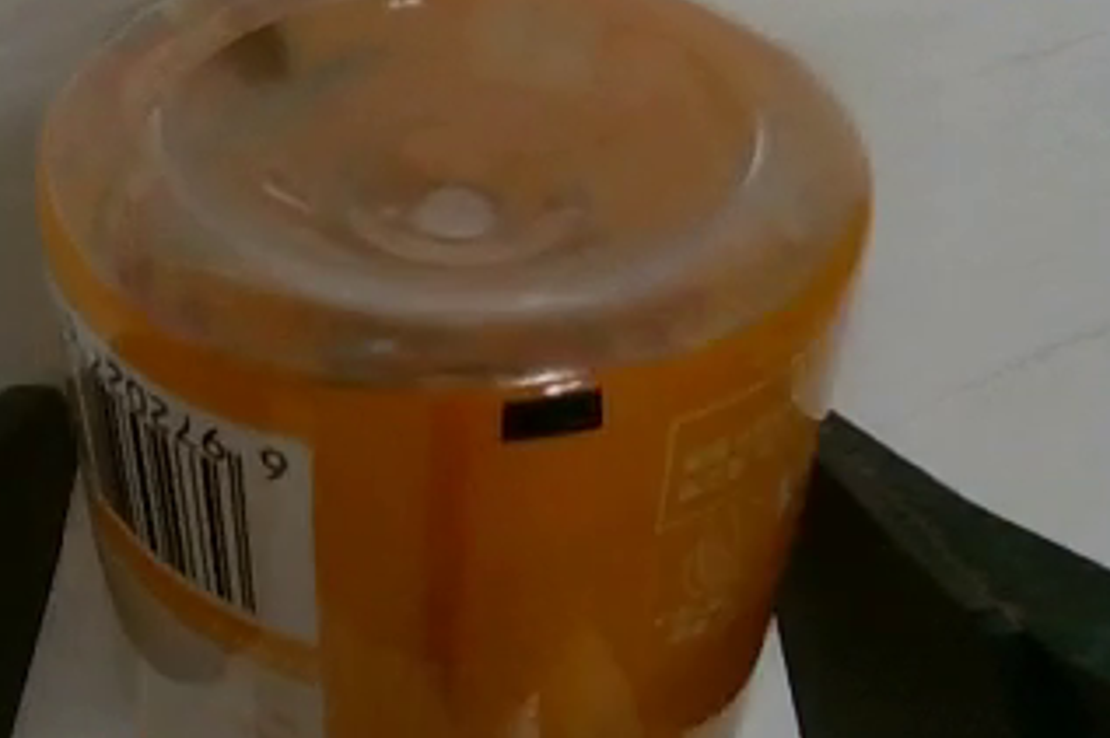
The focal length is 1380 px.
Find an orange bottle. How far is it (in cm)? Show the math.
Pixel: (456, 253)
Endpoints: (82, 402), (775, 575)
Span in the image = sqrt((775 - 82)^2 + (575 - 402)^2) = 714 px
Real span: about 5.5 cm
Distance from the camera = focal length * real span / span in the image = 1380 * 5.5 / 714 = 10.6 cm
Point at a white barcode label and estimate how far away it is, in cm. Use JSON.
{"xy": [215, 491], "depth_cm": 9.2}
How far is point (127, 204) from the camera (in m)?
0.099
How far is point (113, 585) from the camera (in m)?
0.110
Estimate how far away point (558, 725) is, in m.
0.101
